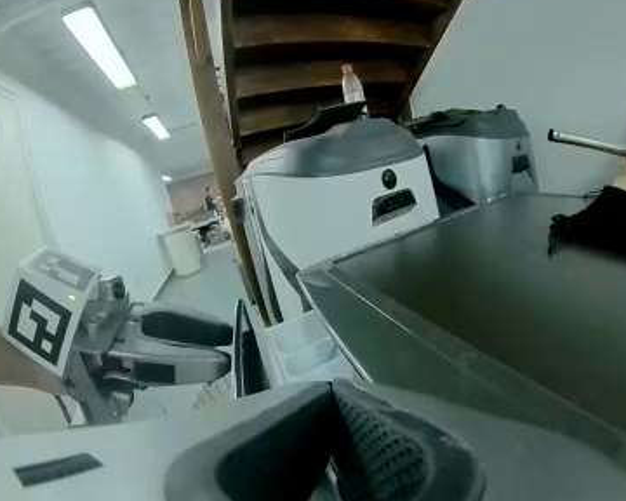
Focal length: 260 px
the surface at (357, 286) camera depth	274 mm
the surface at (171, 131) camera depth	3603 mm
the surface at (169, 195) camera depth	3913 mm
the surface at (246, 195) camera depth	849 mm
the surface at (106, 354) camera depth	170 mm
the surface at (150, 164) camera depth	3707 mm
